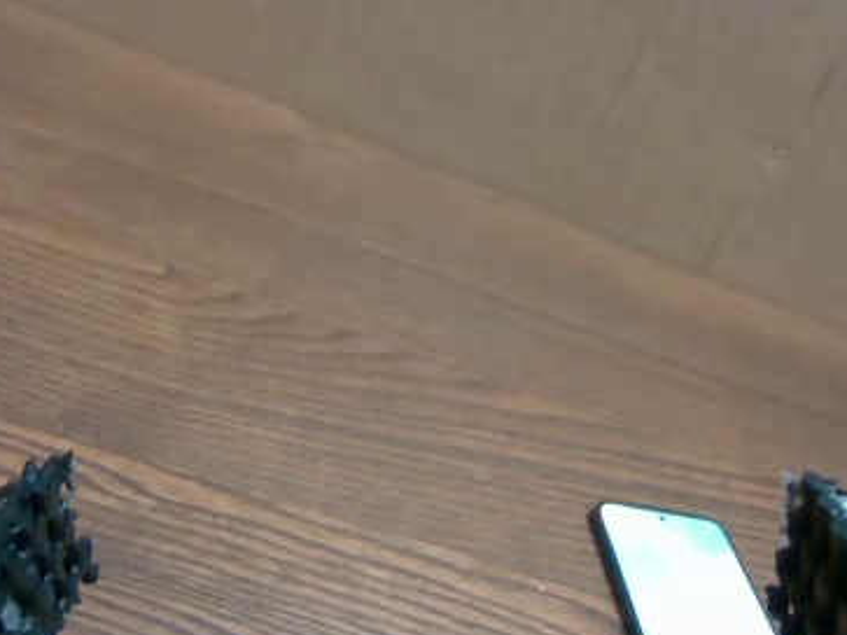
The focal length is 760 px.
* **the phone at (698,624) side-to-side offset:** 11 cm right.
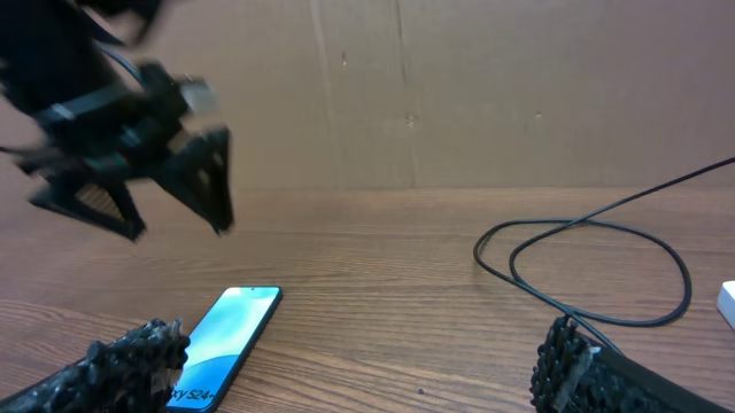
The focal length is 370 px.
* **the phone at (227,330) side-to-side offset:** 14 cm left.
